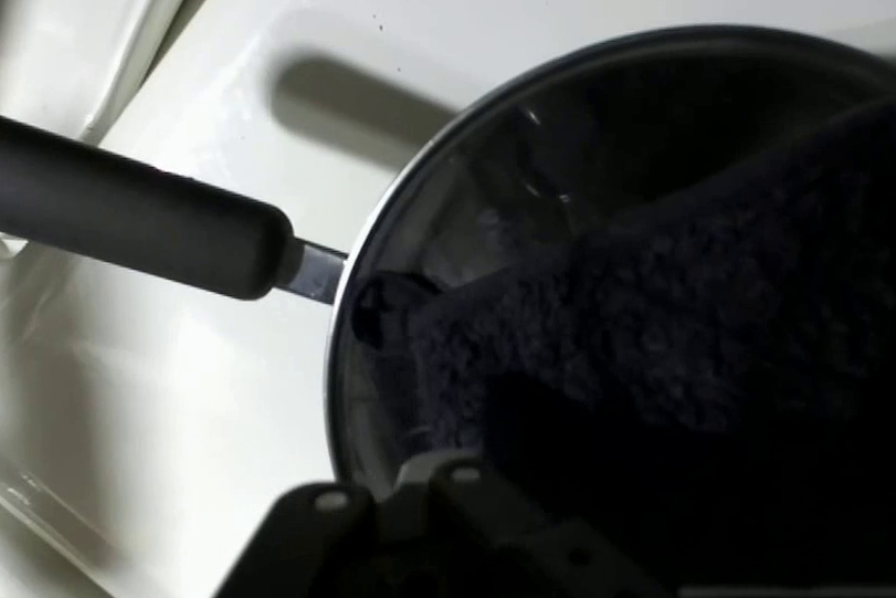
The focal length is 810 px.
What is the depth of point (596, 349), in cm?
14.9
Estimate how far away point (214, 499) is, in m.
0.36
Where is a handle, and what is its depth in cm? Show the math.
Position in the image: (67, 182)
Edges: (66, 251), (100, 149)
Apparent size = √((100 - 66)² + (251 - 149)²) = 108 px
Physical size ≈ 2.7 cm
Depth = focal length · physical size / apparent size = 810 · 2.7 / 108 = 20.2 cm
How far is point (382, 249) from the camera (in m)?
0.21
